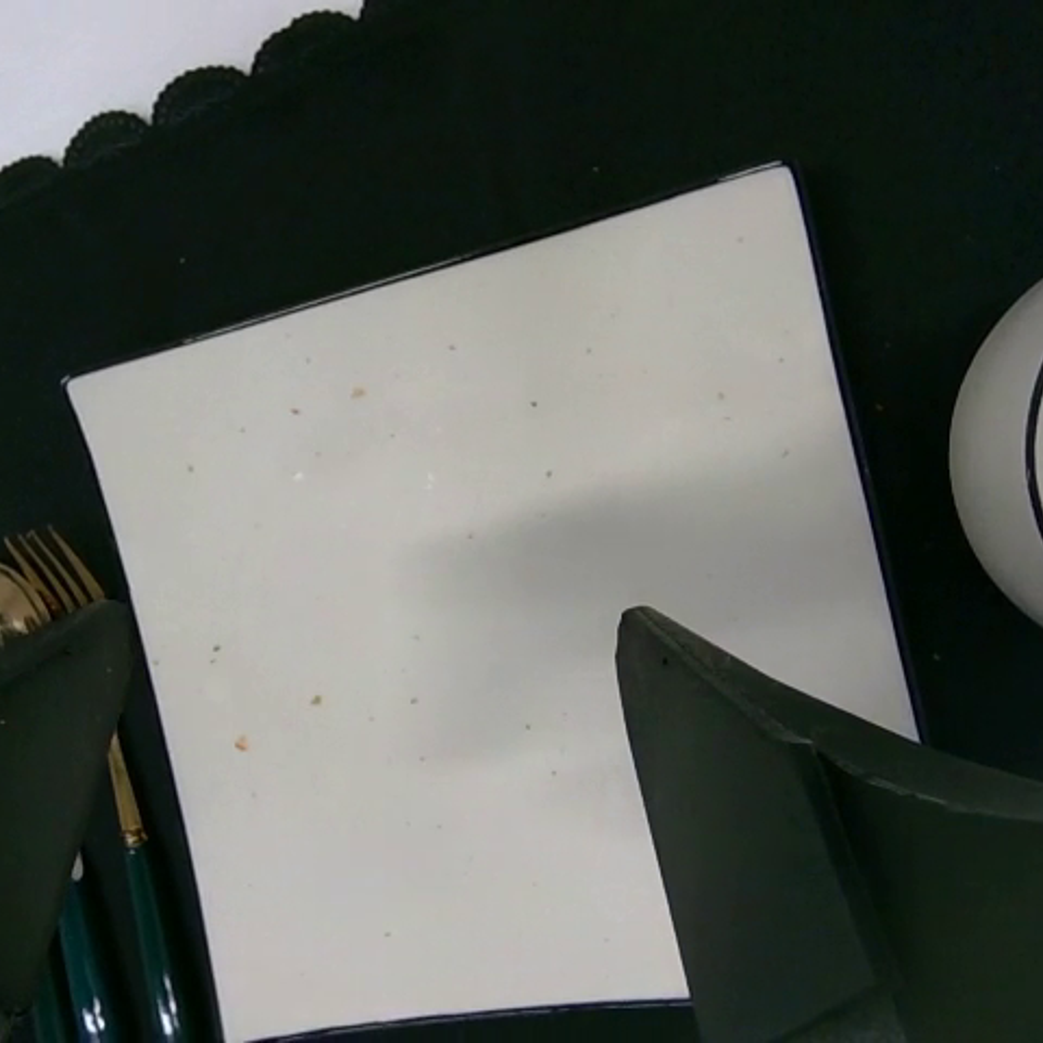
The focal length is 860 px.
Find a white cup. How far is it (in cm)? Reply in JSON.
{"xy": [1018, 403], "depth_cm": 17.7}
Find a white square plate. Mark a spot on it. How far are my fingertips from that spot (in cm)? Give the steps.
Where the fingertips would meet: at (368, 625), depth: about 14.9 cm
White square plate: at (394, 500), depth: about 24.9 cm
Ahead = object depth - fingertip depth = 24.9 - 14.9 = 10.0 cm
Right of the fingertips: about 0.4 cm
Down from the fingertips: about -2.3 cm
Straight-line distance = sqrt(ahead^2 + right^2 + down^2) = sqrt(10.0^2 + 0.4^2 + (-2.3)^2) = 10.3 cm
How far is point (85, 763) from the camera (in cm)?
13.0
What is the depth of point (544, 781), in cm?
24.1
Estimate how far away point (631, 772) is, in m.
0.23
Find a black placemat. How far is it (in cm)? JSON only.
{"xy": [418, 135], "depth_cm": 25.0}
